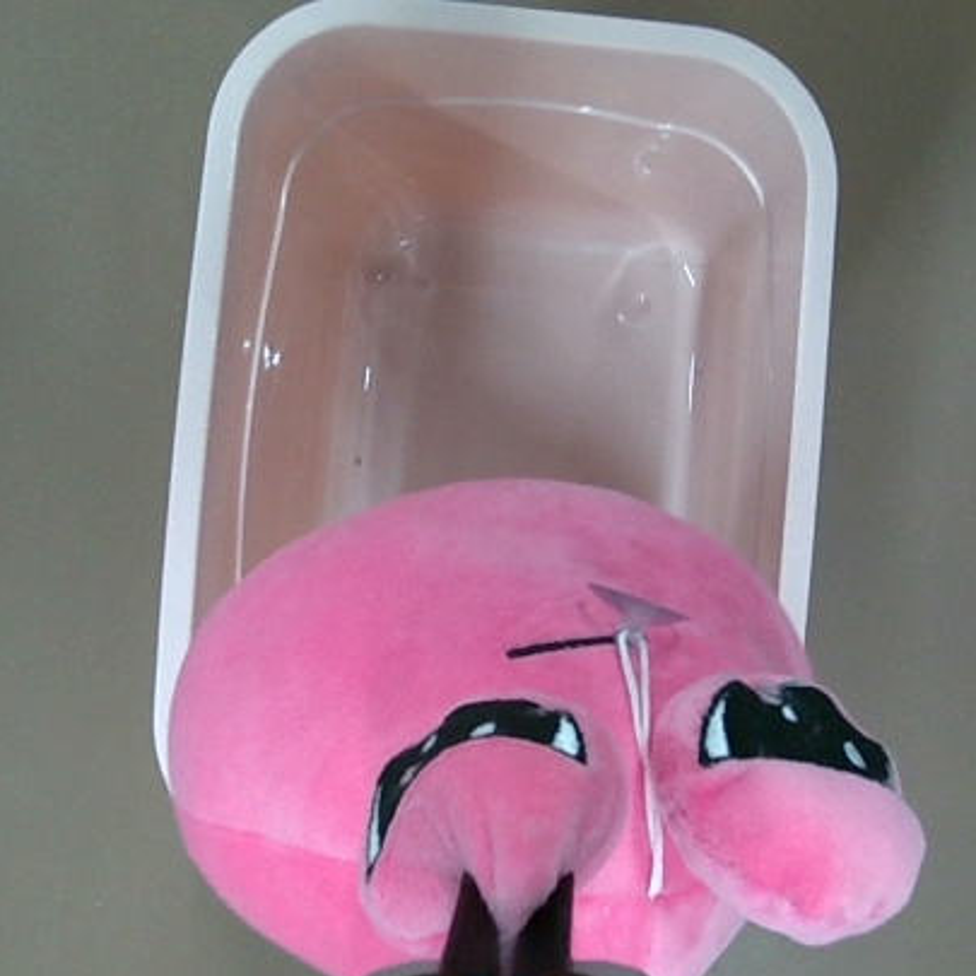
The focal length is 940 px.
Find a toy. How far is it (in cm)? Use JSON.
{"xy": [350, 709], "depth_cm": 20.4}
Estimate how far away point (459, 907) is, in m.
0.146
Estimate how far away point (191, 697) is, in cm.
22.5
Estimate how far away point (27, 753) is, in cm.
47.8
